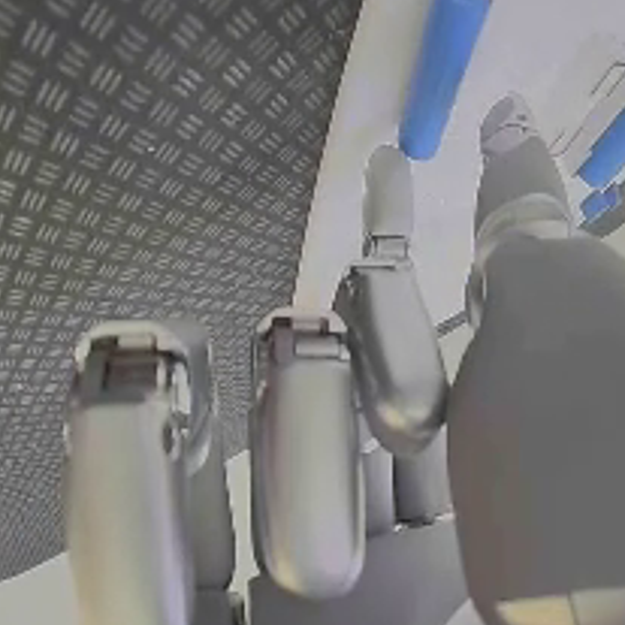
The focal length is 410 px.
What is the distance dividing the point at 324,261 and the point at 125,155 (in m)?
0.108

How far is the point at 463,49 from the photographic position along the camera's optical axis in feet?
0.317

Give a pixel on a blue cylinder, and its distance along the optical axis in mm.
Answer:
[445, 61], 100 mm

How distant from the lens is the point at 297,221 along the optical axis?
0.166 meters

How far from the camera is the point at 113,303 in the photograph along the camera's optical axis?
0.151 meters

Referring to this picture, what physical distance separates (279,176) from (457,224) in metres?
0.124

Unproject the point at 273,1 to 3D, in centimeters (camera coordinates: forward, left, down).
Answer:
(8.6, 1.3, -5.7)

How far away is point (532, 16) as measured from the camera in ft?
0.354

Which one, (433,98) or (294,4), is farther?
(433,98)

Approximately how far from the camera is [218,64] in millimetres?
95

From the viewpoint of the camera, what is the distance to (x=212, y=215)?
5.51 inches

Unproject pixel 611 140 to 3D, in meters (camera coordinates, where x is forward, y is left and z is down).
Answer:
(0.161, -0.149, -0.073)

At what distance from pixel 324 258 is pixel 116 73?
12.2cm

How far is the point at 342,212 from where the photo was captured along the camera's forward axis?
0.168m

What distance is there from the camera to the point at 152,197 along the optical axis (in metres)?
0.121

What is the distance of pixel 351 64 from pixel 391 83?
0.016 metres
